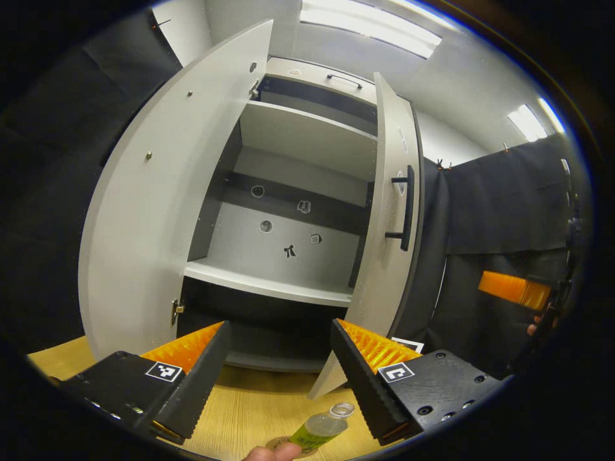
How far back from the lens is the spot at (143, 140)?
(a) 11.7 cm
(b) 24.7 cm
a
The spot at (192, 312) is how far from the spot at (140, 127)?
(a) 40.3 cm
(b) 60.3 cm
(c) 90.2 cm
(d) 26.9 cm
b
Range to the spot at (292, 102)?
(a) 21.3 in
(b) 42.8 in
a
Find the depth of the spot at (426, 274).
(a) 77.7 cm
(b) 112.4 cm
b
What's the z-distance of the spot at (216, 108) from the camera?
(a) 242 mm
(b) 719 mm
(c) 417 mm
a
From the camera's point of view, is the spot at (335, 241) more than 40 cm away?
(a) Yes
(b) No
a
